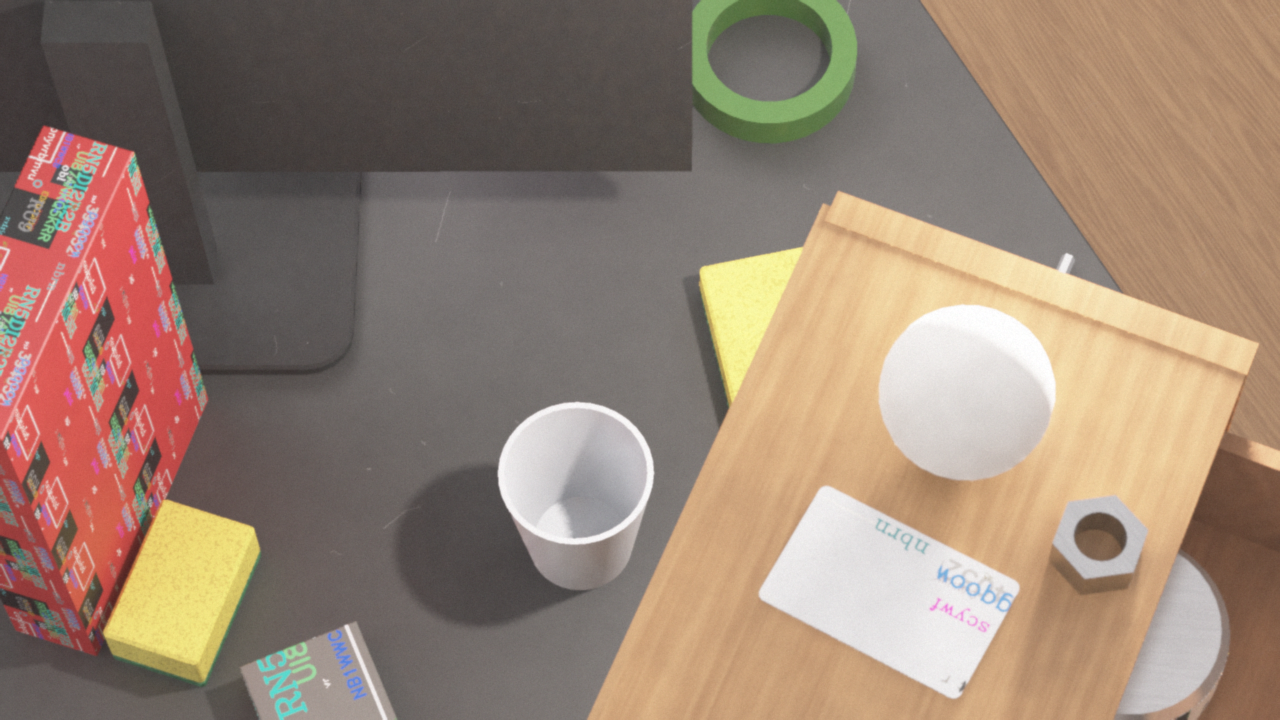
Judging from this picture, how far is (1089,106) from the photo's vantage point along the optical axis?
2880mm

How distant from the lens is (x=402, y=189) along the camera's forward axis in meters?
1.994

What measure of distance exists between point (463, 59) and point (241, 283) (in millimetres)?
254

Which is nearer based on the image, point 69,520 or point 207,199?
point 69,520

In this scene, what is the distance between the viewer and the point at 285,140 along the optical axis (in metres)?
1.856

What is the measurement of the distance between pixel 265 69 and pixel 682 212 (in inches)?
12.09

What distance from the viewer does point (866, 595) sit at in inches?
50.01

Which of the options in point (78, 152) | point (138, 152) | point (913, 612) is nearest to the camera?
point (913, 612)

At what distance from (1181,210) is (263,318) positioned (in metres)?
1.123

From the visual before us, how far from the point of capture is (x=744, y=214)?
1.983 meters

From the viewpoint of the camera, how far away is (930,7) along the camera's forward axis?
9.600ft

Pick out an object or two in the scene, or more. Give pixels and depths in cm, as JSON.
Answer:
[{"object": "ball", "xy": [966, 392], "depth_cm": 123.8}, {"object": "card", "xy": [889, 592], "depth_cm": 127.1}]

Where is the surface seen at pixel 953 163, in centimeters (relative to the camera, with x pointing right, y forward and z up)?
(18.8, 199.7, 11.8)

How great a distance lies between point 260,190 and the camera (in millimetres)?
1983

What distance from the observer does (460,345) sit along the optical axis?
194.7 cm

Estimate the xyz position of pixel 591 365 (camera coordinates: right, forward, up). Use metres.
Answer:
(-0.028, 1.940, -0.003)

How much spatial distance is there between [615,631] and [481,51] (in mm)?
338

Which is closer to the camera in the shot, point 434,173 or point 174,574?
point 174,574
